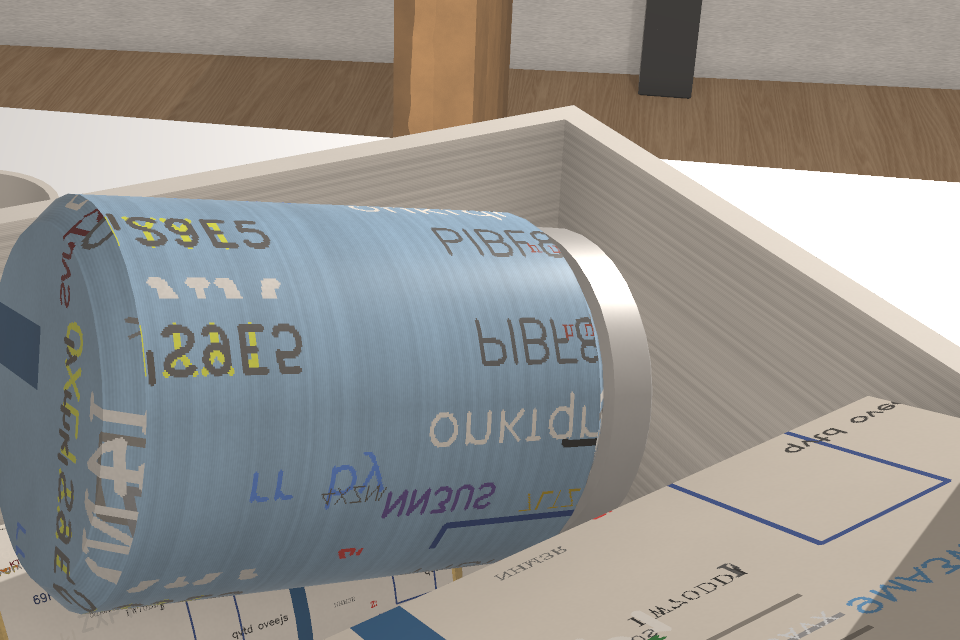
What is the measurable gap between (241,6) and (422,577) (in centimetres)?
263.1

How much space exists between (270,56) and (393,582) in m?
2.65

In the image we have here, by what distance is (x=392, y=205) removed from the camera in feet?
1.49

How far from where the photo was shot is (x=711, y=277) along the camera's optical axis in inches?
16.54

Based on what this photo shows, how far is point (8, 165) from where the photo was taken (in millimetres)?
714

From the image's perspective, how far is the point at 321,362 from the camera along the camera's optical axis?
0.29 metres

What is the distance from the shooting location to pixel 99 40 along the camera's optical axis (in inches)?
115.22

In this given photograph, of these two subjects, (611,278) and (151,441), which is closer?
(151,441)

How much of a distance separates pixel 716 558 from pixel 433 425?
0.210 feet

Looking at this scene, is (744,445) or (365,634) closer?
(365,634)

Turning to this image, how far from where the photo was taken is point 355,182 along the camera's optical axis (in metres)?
0.44

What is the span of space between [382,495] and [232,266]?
0.184ft

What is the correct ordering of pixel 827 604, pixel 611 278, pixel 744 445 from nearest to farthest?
1. pixel 827 604
2. pixel 611 278
3. pixel 744 445

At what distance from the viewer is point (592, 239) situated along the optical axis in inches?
18.61

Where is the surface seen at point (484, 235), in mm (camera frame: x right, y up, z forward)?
(1, 19, 331)

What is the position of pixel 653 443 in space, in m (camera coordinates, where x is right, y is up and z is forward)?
(0.056, -0.040, 0.467)

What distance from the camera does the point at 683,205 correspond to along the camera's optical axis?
424mm

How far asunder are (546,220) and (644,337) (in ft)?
0.50

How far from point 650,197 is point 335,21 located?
253.6 cm

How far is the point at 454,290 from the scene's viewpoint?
12.26 inches

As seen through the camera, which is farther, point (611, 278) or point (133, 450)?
point (611, 278)

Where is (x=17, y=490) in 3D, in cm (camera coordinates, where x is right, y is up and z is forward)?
(-9.9, -3.6, 31.1)

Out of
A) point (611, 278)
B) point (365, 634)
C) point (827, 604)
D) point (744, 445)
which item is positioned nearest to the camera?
point (827, 604)
